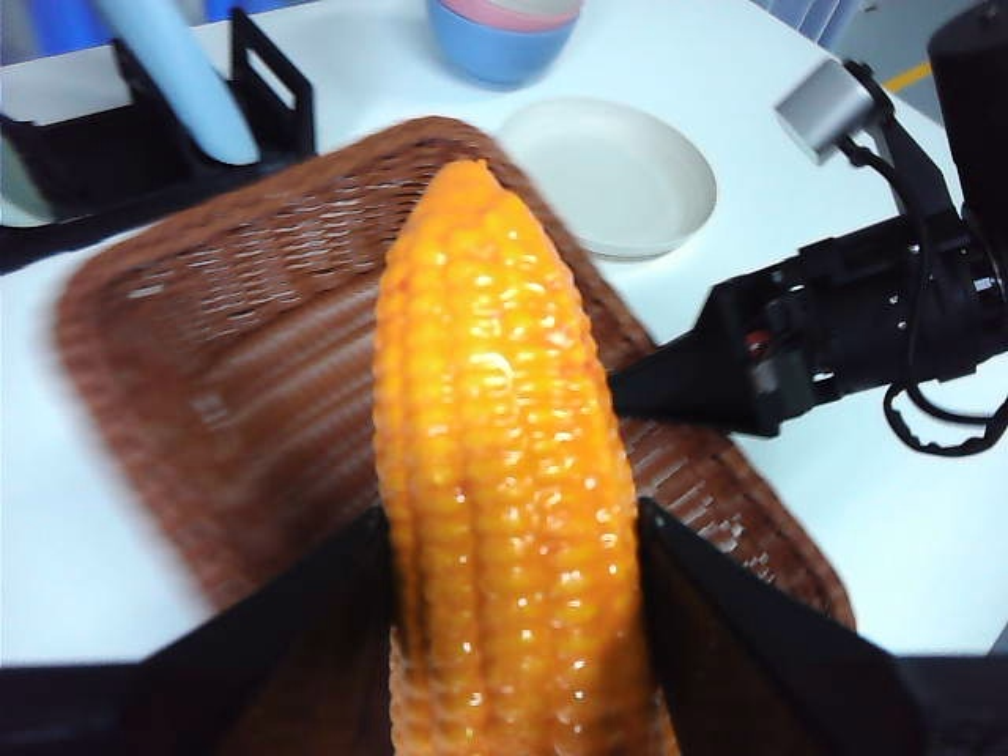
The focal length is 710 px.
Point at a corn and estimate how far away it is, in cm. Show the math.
Location: (520, 649)
Edges: (378, 468), (625, 454)
Size in the image = sqrt((625 - 378)**2 + (468 - 454)**2) = 247 px
Real size ~ 4.1 cm
Distance = focal length * real size / size in the image = 710 * 4.1 / 247 = 11.8 cm
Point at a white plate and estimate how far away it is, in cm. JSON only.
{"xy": [624, 180], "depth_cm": 65.6}
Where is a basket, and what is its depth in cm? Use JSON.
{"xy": [214, 331], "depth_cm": 38.3}
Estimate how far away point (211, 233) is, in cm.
34.5
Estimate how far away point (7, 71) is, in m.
0.592
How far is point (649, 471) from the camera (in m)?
0.359
